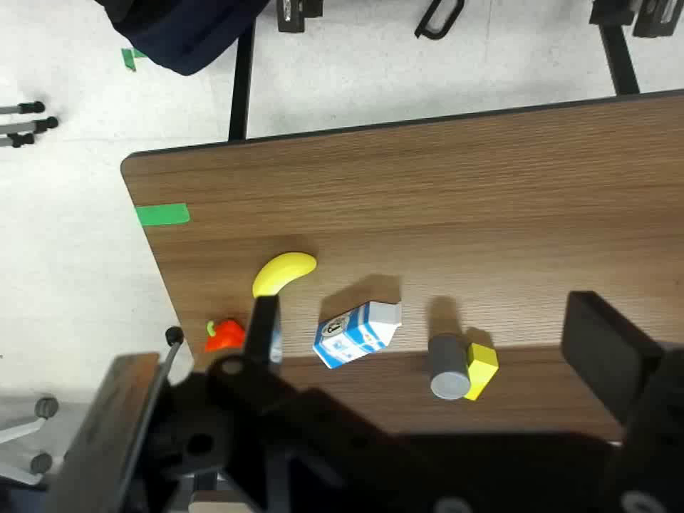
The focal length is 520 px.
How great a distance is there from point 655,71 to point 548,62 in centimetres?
21.9

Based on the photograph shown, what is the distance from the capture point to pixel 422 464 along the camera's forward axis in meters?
0.077

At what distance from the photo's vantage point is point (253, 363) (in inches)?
4.59

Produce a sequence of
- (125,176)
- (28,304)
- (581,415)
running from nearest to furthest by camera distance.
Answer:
(125,176)
(581,415)
(28,304)

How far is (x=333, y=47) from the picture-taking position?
1.176 m

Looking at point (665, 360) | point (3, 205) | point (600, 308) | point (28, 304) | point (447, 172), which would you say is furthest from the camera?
point (28, 304)

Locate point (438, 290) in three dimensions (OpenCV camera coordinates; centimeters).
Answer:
(10.8, 3.8, 58.9)

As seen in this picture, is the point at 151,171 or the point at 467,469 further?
the point at 151,171

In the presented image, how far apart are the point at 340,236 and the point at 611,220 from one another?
27.2 centimetres

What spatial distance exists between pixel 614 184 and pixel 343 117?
33.40 inches

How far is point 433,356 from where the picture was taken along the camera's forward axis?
604mm

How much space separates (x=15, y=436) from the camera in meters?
2.100

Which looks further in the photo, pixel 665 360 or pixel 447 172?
pixel 447 172

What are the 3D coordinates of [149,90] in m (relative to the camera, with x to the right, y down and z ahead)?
(-0.481, -0.416, 1.299)

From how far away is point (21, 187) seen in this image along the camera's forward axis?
1.512 meters

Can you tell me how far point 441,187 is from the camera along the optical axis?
0.522 m

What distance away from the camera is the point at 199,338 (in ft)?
2.206

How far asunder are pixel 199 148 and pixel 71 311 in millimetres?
1499

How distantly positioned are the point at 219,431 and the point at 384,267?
47.4 centimetres

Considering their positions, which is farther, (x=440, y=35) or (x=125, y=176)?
(x=440, y=35)

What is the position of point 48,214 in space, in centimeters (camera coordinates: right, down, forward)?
(-88.3, -12.5, 155.6)

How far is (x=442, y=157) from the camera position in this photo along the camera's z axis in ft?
1.655

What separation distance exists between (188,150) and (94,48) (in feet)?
3.081
